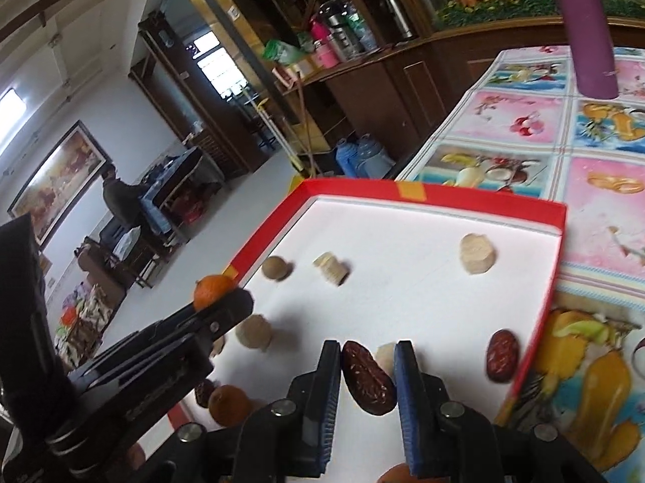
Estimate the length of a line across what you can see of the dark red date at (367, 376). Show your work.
Physical span ≈ 1.6 cm
Edge pixels: (349, 391), (380, 367)
Span in the image = sqrt((380 - 349)^2 + (391 - 367)^2) = 39 px
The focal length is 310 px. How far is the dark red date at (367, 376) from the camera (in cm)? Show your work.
Depth = focal length * physical span / span in the image = 310 * 1.6 / 39 = 12.7 cm
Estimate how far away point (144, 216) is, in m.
2.756
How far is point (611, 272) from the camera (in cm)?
15.1
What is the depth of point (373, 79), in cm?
126.2
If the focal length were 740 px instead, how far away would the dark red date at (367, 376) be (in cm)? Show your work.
Depth = focal length * physical span / span in the image = 740 * 1.6 / 39 = 30.4 cm
